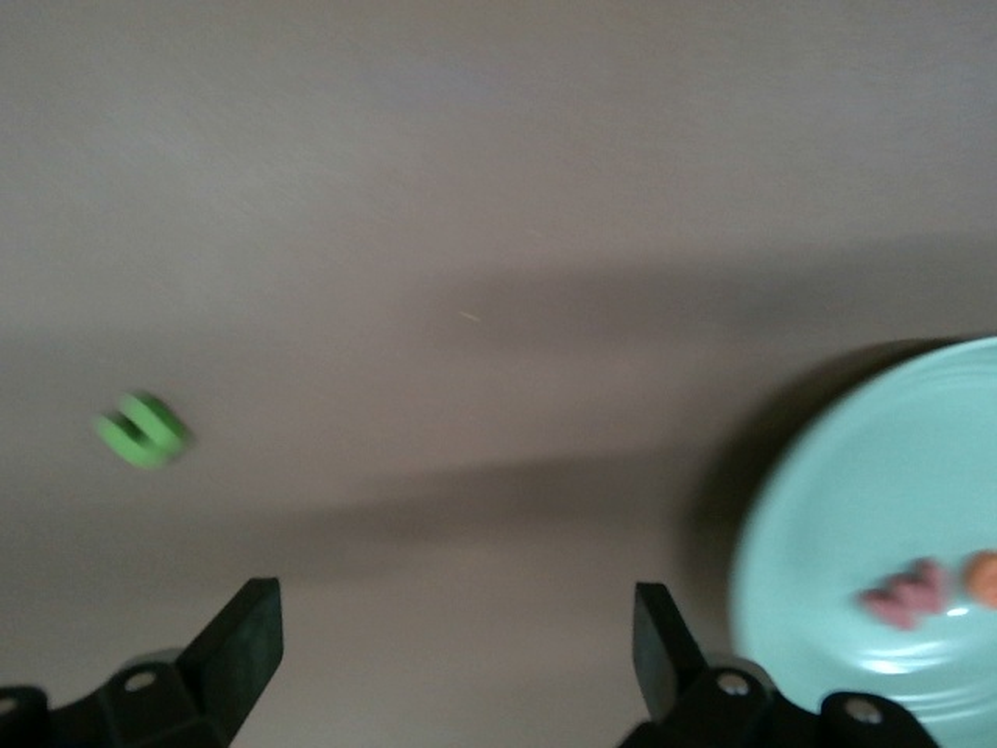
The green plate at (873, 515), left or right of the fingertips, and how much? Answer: 167 millimetres to the right.
